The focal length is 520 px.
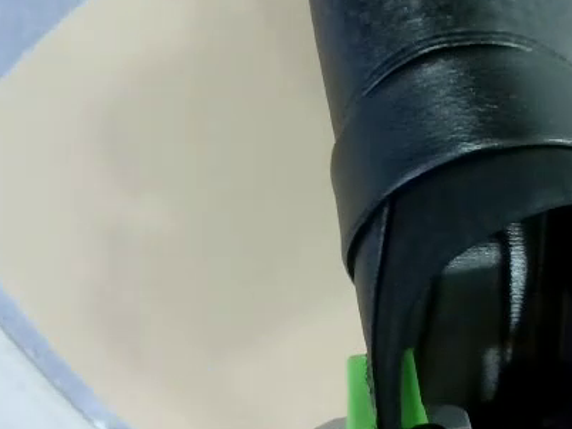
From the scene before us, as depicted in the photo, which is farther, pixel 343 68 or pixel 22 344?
pixel 22 344

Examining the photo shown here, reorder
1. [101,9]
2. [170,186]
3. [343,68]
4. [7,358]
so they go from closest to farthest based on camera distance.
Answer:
[343,68], [101,9], [170,186], [7,358]

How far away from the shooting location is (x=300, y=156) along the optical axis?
362 mm

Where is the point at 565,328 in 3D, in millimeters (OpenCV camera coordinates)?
(70, 29, 115)

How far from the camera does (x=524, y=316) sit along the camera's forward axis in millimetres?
128

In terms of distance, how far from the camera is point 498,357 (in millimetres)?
137

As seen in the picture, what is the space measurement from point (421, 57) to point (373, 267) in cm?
4.2

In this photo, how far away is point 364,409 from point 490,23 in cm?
9.1

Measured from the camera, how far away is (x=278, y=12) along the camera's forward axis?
329mm

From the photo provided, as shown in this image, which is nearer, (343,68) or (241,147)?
(343,68)

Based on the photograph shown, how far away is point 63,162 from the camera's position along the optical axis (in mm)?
360

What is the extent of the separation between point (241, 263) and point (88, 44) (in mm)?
196

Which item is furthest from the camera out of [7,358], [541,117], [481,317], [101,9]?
[7,358]

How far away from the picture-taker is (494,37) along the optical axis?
93mm

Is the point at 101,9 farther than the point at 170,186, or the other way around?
the point at 170,186

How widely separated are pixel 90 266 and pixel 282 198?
0.161 m

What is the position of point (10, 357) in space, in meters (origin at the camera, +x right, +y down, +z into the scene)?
(-0.893, 0.447, 1.457)

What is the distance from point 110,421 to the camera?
5.123 ft

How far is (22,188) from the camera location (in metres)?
0.365

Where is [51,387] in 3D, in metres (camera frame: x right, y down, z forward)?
(-0.780, 0.556, 1.518)

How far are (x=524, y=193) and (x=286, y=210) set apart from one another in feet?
0.976

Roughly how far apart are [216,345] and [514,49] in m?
0.365

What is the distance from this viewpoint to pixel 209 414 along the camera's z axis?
43.7cm
